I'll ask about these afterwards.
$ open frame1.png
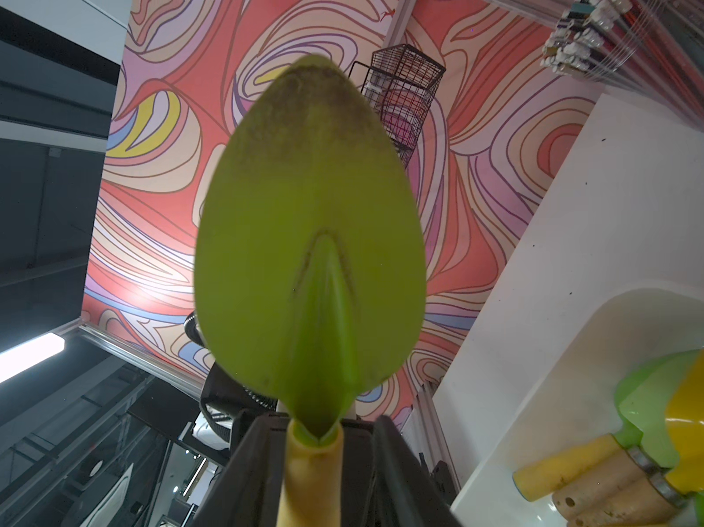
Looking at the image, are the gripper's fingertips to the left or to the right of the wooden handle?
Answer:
Left.
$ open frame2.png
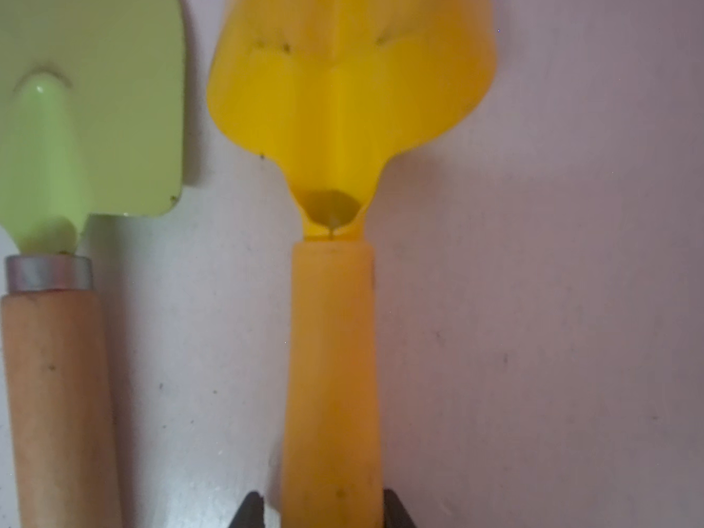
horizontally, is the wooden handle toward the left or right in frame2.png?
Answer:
Left.
